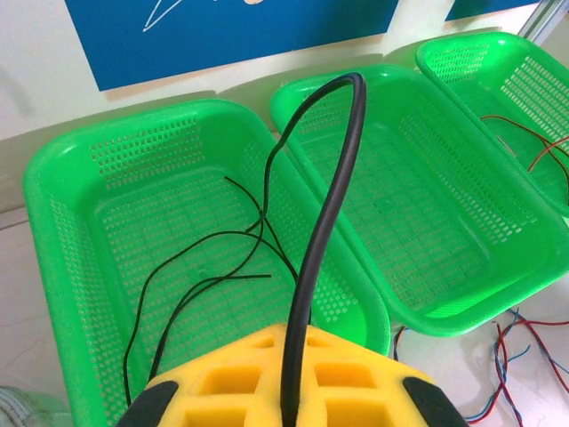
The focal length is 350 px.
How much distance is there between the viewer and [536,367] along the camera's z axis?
414 mm

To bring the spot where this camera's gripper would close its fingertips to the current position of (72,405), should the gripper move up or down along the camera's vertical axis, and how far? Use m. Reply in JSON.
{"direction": "down", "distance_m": 0.108}

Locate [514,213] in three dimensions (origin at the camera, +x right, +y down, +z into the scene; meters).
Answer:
(0.300, 0.000, 0.454)

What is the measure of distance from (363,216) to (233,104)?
23.3 centimetres

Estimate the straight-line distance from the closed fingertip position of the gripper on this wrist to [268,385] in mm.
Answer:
31

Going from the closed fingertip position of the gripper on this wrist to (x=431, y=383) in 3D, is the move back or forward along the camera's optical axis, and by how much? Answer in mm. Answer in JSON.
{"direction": "back", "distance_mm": 30}

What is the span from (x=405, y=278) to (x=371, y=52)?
0.355m

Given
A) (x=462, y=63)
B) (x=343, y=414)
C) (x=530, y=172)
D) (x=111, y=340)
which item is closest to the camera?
(x=343, y=414)

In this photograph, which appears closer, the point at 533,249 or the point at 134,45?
the point at 134,45

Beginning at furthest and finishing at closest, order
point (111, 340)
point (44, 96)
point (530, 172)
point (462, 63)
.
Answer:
point (462, 63) > point (530, 172) > point (44, 96) > point (111, 340)

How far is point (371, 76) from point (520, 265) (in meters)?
0.333

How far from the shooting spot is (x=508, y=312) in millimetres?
448

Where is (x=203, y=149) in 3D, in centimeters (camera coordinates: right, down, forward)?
(-11.2, -8.7, 47.8)

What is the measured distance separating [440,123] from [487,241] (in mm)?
184

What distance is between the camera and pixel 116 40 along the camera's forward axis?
35.2 cm

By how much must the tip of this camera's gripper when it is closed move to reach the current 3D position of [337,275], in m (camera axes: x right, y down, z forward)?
(0.053, 0.030, 0.269)

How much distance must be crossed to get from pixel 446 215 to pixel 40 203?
1.676 feet

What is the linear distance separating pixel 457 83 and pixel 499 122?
110 mm

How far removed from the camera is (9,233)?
41.9cm

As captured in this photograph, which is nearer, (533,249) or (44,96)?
(44,96)

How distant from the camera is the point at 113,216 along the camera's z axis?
0.443 meters

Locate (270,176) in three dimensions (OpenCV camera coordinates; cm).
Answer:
(-1.7, -4.4, 42.5)

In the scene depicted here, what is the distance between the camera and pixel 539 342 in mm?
431

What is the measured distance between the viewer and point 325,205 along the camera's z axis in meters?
0.071

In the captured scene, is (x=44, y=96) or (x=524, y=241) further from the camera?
(x=524, y=241)

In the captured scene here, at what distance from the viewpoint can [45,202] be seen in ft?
1.137

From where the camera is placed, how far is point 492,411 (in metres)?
0.382
